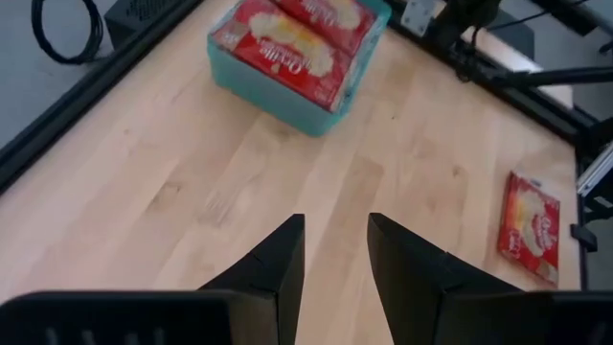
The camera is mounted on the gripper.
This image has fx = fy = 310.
Camera-to-pixel (568, 272) range, in cm?
Answer: 48.3 centimeters.
Camera-to-pixel (5, 192) range, in cm?
Answer: 28.6 centimeters.
Camera-to-pixel (500, 59) range, in cm?
Answer: 64.4 centimeters.
Camera-to-pixel (11, 99) range, in cm?
Answer: 111.7 centimeters.
